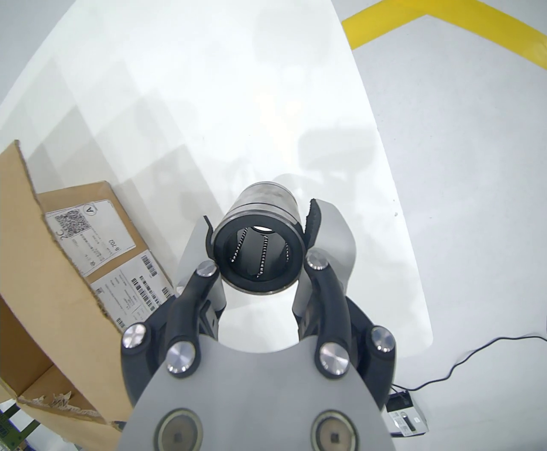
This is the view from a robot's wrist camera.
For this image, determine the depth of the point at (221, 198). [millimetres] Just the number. 250
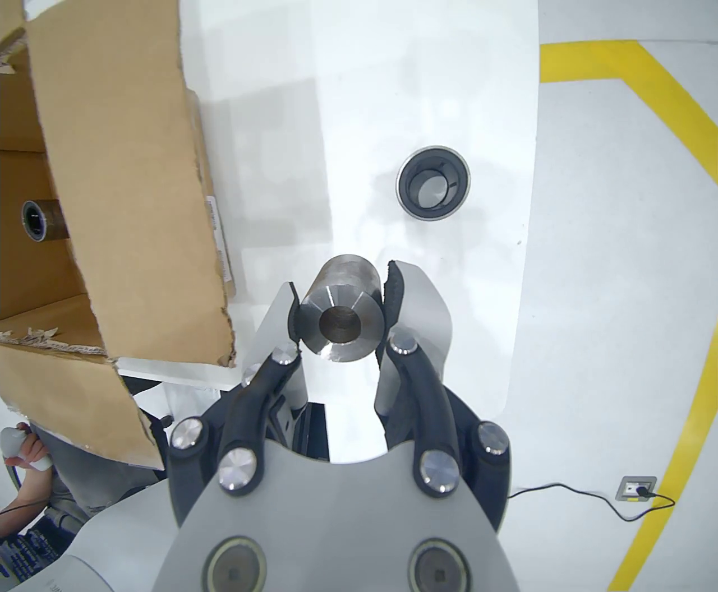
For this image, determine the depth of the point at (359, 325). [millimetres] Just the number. 105
